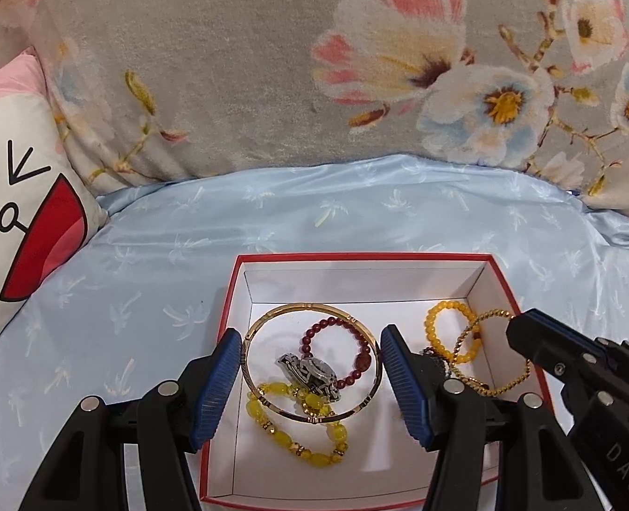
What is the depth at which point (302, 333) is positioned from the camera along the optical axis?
24.7 centimetres

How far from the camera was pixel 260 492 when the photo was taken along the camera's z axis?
151mm

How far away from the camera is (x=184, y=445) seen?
0.06 meters

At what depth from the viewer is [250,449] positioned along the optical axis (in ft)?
0.57

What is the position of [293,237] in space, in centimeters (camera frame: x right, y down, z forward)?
(-2.3, -1.9, 31.3)

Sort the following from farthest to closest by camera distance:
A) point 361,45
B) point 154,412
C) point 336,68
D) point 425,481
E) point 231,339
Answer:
point 336,68 > point 361,45 > point 425,481 > point 231,339 > point 154,412

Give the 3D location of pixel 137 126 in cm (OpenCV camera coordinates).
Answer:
(-24.3, -17.9, 31.2)

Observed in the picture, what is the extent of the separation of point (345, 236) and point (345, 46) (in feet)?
0.71

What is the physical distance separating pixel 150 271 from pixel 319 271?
0.19m

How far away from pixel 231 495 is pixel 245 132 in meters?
0.39

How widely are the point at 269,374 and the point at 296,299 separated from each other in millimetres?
75

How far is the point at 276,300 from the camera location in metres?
0.27

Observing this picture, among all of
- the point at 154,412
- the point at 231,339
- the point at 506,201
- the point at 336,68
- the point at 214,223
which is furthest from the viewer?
the point at 506,201

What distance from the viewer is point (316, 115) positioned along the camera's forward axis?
0.33m

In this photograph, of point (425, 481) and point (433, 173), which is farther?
point (433, 173)

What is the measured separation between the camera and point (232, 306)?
0.20 metres

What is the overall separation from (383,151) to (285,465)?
38.7 cm

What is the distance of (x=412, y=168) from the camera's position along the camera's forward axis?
1.259 feet

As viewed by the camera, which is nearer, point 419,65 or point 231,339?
point 231,339

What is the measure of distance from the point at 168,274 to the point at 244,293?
0.11m

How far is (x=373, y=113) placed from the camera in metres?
0.33

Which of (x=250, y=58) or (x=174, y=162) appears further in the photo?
(x=174, y=162)

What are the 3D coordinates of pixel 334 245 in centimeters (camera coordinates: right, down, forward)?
(2.2, -1.0, 30.6)
